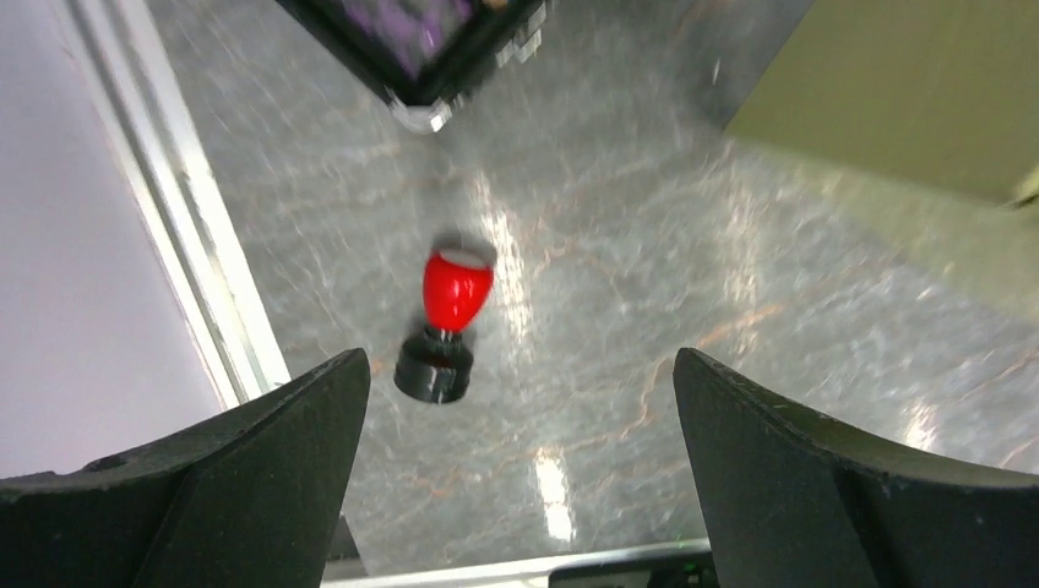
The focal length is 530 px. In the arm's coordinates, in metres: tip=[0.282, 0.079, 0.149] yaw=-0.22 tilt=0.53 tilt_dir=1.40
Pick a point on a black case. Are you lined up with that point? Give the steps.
Black case: at (499, 37)
Where the gripper would land: (531, 236)
Offset right in the image ≈ -0.012 m
Offset up in the image ≈ 0.093 m
Image right, in the arm's axes = (cos(yaw), sin(yaw)) = (cos(-0.22), sin(-0.22)) = (0.976, -0.218)
Image up, in the arm's axes = (-sin(yaw), cos(yaw)) = (0.218, 0.976)
Move = offset right × image right + offset up × image up = -0.012 × (0.976, -0.218) + 0.093 × (0.218, 0.976) = (0.009, 0.093) m
Goal = tip + move = (0.282, 0.079) + (0.009, 0.093) = (0.291, 0.172) m
Length of the move = √(0.009² + 0.093²) = 0.093 m
Lined up (within 0.02 m)? 0.093 ≥ 0.02, so no
